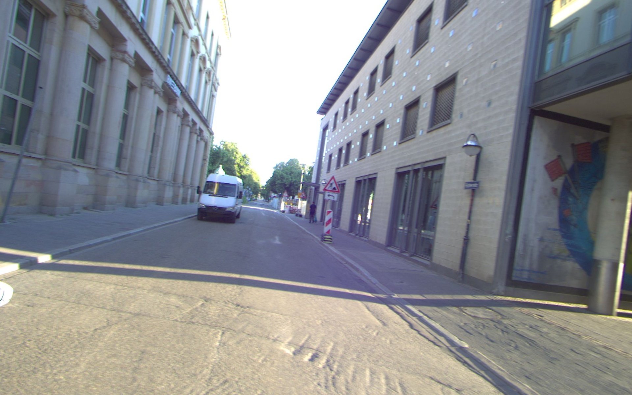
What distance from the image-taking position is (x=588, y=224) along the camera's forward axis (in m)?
7.74

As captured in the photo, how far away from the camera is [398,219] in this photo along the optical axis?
13757 mm

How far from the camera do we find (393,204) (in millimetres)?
13811

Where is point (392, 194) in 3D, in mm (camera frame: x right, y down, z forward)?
(3246, -495, 13976)

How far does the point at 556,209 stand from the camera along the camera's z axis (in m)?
7.58

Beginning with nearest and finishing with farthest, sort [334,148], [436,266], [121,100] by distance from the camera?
[436,266] → [121,100] → [334,148]

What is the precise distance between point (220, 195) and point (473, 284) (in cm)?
1261

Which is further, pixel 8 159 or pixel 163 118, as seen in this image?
pixel 163 118

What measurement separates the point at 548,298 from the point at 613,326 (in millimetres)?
1499

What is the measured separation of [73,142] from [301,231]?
12.7 meters

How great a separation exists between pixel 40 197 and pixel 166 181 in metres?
10.8

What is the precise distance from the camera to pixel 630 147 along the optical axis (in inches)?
276

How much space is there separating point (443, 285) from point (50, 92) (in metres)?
11.9

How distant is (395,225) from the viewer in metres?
13.7

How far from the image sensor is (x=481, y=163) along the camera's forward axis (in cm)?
845

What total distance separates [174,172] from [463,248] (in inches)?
813

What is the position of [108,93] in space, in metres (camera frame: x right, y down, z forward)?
(-8.00, -4.15, 12.41)

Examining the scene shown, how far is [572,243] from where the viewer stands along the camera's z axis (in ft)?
25.2

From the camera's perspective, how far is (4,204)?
7953 millimetres

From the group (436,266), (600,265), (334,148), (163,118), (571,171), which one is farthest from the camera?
(334,148)

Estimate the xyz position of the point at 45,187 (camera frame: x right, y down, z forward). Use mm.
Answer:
(-7801, -512, 9313)

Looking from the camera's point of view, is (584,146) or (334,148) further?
(334,148)
